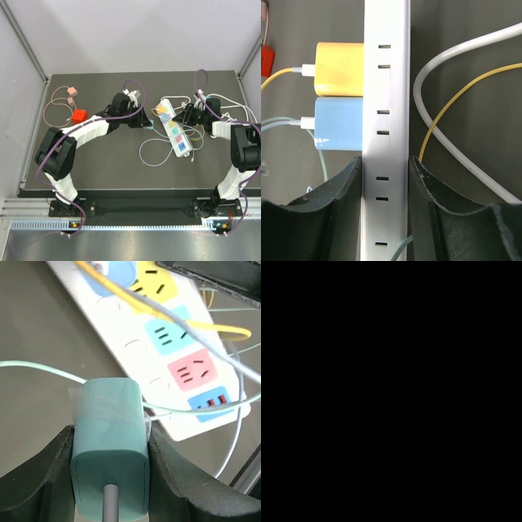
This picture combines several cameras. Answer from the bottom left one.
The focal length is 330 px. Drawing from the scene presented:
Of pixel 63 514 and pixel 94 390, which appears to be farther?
pixel 94 390

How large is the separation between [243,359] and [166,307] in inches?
9.35

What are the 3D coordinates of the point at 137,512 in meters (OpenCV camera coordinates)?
(0.003, 0.046, 0.128)

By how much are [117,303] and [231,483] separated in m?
0.33

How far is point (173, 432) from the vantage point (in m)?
0.32

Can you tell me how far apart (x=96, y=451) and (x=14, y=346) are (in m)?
0.14

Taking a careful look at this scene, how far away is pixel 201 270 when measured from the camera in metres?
0.22

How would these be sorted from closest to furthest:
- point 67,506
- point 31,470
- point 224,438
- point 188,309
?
point 31,470, point 67,506, point 188,309, point 224,438

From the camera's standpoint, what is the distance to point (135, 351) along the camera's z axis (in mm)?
258

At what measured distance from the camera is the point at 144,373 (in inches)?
10.72

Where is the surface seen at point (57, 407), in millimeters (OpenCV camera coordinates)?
(-56, 13, 252)

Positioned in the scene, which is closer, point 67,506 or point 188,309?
point 67,506

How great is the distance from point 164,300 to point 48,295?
83 millimetres

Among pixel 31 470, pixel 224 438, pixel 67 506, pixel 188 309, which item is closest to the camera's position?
pixel 31 470

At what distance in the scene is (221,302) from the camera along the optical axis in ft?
1.28

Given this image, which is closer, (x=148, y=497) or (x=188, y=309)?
(x=148, y=497)

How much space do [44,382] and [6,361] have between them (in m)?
0.03

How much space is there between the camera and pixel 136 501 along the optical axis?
0.12 m

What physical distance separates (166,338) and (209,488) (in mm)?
183

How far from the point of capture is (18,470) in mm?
93

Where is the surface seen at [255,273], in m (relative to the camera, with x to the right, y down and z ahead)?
(0.082, -0.078, 0.223)

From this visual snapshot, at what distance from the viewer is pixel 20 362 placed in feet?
0.73

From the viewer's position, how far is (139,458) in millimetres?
116
